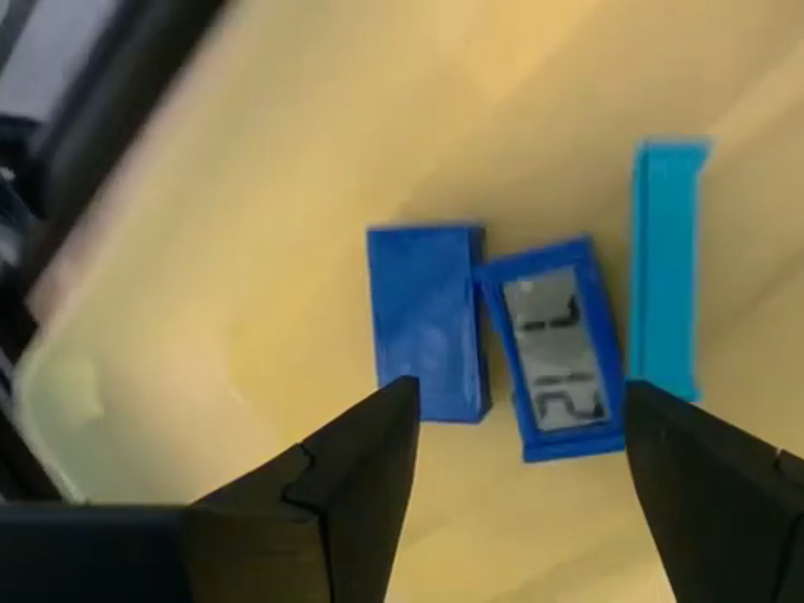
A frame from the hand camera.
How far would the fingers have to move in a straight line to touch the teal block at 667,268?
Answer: 4.9 centimetres
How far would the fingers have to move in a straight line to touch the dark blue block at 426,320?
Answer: 6.2 centimetres
